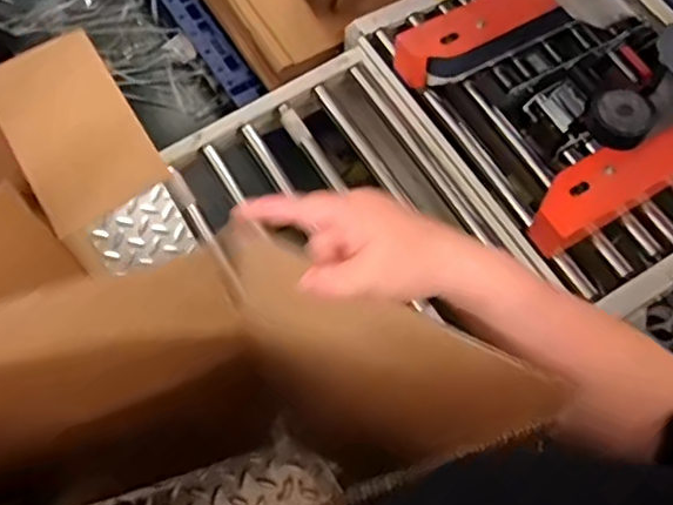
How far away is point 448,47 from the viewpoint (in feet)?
3.965

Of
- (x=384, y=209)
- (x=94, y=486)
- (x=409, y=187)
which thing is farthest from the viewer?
(x=409, y=187)

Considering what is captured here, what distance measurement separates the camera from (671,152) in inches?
48.11

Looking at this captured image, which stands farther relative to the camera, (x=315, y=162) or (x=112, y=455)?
(x=315, y=162)

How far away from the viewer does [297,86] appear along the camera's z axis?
1278mm

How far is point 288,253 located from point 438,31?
79.8 centimetres

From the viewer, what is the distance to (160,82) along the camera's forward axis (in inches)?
74.58

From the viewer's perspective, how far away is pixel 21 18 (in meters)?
1.896

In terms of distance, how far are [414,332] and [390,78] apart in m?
0.865

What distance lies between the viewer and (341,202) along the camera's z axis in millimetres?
502

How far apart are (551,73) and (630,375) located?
908 mm

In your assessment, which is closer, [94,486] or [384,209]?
[384,209]

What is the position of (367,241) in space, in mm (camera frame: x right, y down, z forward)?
(22, -9, 495)

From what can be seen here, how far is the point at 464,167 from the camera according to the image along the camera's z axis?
3.978 feet

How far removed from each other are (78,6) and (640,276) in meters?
1.580

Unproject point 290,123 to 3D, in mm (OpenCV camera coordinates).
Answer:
(-78, -228, 1262)

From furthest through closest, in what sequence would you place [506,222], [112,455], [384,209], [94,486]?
[506,222] → [94,486] → [112,455] → [384,209]

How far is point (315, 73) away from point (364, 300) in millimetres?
876

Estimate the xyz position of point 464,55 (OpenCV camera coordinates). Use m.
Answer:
(0.227, -0.348, 1.239)

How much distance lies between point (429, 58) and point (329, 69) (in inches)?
7.70

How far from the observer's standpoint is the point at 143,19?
191.9cm

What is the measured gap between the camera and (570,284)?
1.126 m

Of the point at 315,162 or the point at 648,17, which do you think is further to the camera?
the point at 315,162
